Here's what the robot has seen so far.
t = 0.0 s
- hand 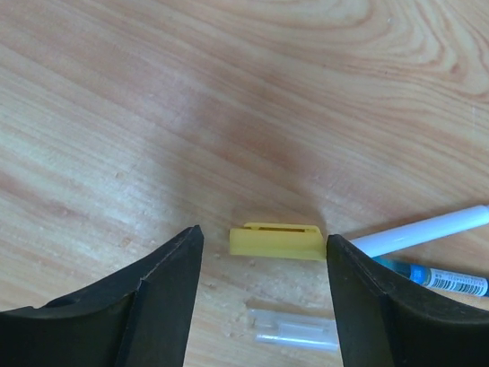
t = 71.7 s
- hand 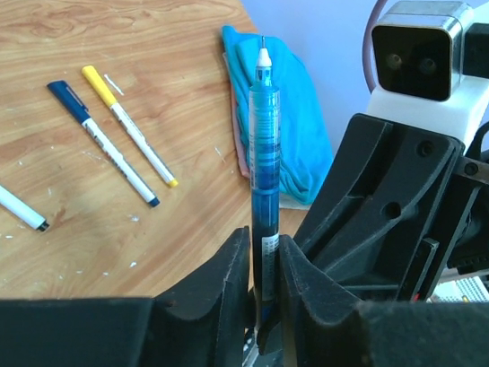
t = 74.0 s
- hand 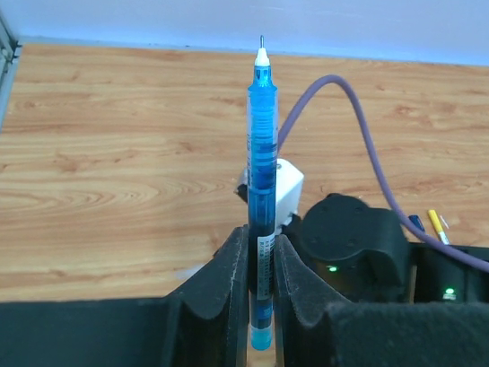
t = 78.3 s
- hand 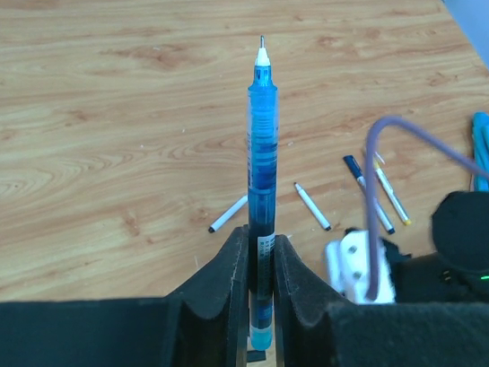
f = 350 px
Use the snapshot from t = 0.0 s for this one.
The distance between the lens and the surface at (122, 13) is 5.3 inches.
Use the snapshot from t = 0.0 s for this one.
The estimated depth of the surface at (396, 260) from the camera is 6.2 inches.
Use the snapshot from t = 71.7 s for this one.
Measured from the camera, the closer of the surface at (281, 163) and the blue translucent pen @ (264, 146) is the blue translucent pen @ (264, 146).
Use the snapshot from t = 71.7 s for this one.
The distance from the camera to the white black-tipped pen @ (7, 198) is 10.1 inches.
